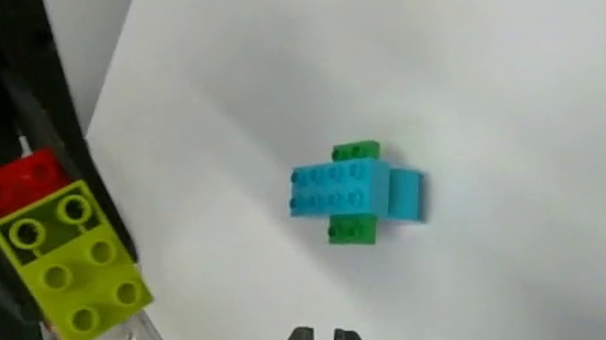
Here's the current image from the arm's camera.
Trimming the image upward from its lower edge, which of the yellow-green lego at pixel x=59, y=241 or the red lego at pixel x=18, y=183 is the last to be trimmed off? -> the red lego
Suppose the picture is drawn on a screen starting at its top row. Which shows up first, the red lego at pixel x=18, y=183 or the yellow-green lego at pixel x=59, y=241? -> the red lego
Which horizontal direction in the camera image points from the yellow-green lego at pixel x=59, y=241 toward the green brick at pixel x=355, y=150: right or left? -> right
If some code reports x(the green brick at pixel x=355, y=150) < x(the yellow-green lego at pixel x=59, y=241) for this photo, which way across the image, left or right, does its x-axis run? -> left
